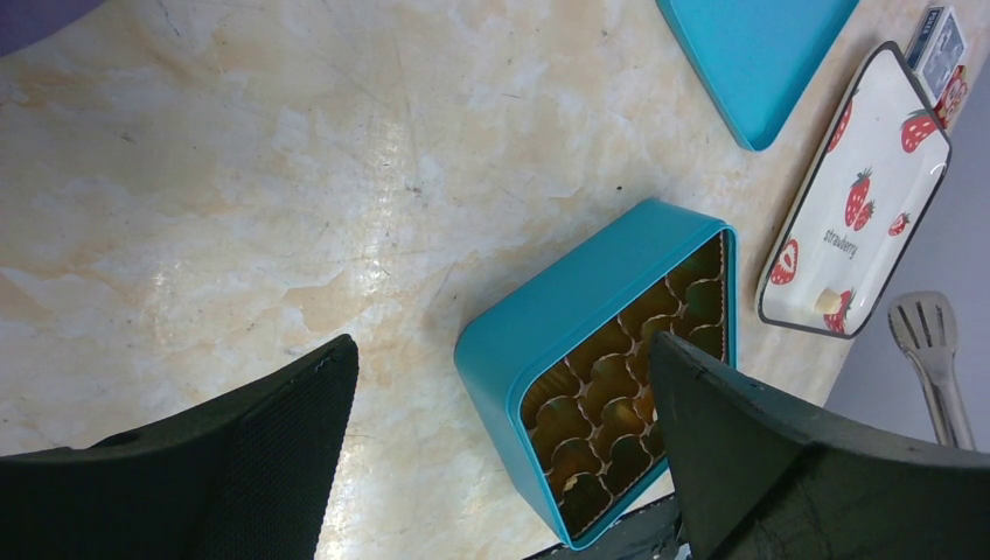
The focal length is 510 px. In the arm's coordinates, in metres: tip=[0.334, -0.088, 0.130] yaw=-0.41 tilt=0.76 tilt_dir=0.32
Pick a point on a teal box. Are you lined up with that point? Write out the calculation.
Teal box: at (551, 352)
Spot straight below the gripper: (361, 245)
Error right in the image ≈ 0.071 m
Error up in the image ≈ -0.054 m
Image right, in the arm's axes = (cos(yaw), sin(yaw)) = (cos(-0.41), sin(-0.41)) = (0.917, -0.399)
Image up, in the arm's axes = (-sin(yaw), cos(yaw)) = (0.399, 0.917)
Move = error right × image right + error up × image up = 0.071 × (0.917, -0.399) + (-0.054) × (0.399, 0.917) = (0.044, -0.078) m
New position = tip + move = (0.334, -0.088) + (0.044, -0.078) = (0.378, -0.166) m
Length of the move = √(0.044² + (-0.078)²) = 0.090 m
Lined up (within 0.02 m)? 0.090 ≥ 0.02, so no
